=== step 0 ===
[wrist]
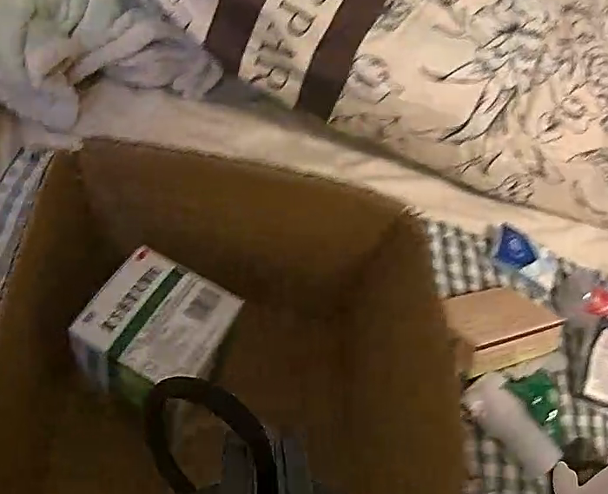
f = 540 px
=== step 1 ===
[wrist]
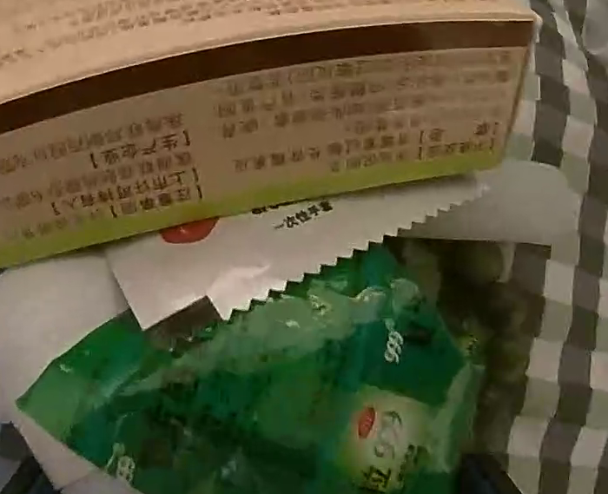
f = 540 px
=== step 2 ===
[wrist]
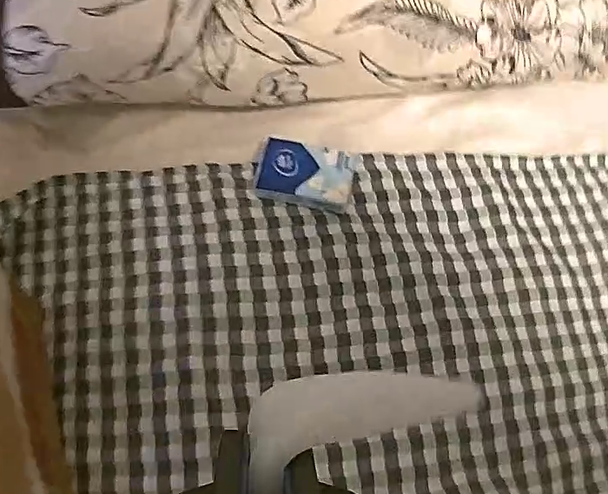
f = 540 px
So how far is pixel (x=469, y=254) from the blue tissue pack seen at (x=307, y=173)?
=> 14.0 centimeters
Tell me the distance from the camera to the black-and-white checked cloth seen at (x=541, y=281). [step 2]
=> 39.3 centimeters
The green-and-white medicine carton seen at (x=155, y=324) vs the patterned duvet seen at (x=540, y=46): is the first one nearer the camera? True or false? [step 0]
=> true
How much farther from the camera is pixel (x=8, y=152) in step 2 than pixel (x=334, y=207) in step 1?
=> 33.0 centimeters
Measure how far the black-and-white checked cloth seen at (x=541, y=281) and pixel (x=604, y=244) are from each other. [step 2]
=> 7.8 centimeters
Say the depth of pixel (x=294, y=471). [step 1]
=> 7.2 centimeters
